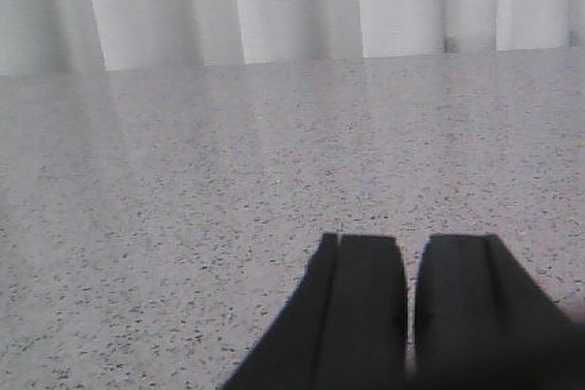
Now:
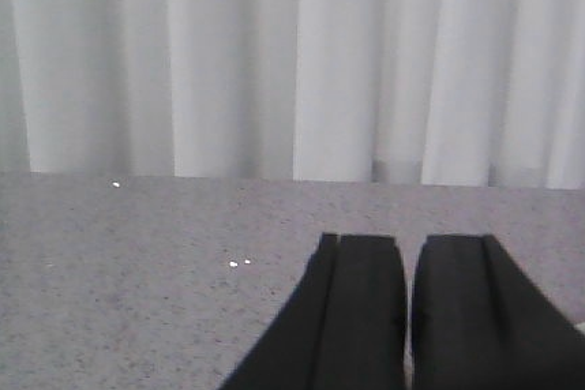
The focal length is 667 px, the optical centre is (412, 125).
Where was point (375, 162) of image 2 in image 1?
[446, 36]
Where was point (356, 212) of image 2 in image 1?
[429, 72]
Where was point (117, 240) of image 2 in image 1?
[190, 105]
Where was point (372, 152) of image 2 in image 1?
[442, 23]
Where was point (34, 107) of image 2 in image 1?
[102, 0]
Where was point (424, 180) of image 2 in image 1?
[499, 46]
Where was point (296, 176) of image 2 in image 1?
[365, 53]
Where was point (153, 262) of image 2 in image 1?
[225, 116]
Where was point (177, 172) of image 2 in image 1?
[246, 58]
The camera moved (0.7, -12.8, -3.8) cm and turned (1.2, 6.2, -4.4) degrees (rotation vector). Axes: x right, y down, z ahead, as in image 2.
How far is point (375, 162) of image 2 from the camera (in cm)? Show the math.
In image 1: (446, 36)
Lens distortion: small
Corrected for the turn = (446, 36) rotated by (-1.2, -6.2, 4.4) degrees = (380, 50)
Disparity in y = 50 - 162 = -112 px
Pixels from centre = 50 - 125 = -75 px
Depth = (focal length * move down - pixels from centre * move ahead) / disparity = (667 * (-12.8) - (-75) * (-3.8)) / (-112) = (-8537.6 - 285) / (-112) = -8822.6 / (-112) = 78.8 cm
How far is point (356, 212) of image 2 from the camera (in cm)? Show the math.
In image 1: (429, 72)
Lens distortion: small
Corrected for the turn = (429, 72) rotated by (-1.2, -6.2, 4.4) degrees = (360, 85)
Disparity in y = 85 - 212 = -127 px
Pixels from centre = 85 - 125 = -40 px
Depth = (focal length * move down - pixels from centre * move ahead) / disparity = (667 * (-12.8) - (-40) * (-3.8)) / (-127) = (-8537.6 - 152) / (-127) = -8689.6 / (-127) = 68.4 cm
